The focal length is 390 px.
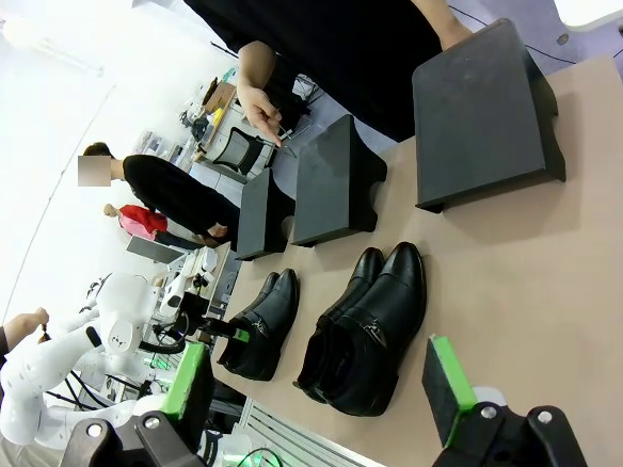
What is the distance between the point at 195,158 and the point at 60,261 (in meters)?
2.266

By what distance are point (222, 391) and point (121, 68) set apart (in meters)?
4.918

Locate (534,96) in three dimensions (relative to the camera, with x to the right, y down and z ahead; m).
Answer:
(0.278, -0.172, 0.407)

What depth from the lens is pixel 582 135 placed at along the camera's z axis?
40.4cm

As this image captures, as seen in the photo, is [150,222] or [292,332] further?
[150,222]

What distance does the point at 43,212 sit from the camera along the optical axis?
13.872 ft

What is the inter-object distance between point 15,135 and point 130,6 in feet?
7.659

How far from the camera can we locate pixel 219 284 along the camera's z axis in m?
2.177

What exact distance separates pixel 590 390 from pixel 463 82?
1.401 feet

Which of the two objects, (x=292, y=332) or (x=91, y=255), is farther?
(x=91, y=255)

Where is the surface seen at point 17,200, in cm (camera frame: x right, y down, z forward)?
(-381.4, -45.8, 401.0)

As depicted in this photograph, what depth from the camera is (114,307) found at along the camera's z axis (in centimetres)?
74.0

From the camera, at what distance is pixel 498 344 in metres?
0.410

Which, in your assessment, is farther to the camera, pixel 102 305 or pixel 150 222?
pixel 150 222

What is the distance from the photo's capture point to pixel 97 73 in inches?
191.45

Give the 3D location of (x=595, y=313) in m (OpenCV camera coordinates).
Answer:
(0.294, 0.080, 0.318)

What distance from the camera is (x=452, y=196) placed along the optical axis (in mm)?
501

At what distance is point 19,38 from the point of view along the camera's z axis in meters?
3.609

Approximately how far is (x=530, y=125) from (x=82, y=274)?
5287 mm

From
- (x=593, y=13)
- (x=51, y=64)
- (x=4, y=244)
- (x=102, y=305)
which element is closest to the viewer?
(x=593, y=13)

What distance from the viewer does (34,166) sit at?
421.4 centimetres

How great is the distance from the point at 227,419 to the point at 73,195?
4.072 m

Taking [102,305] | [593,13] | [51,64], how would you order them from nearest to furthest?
[593,13] → [102,305] → [51,64]
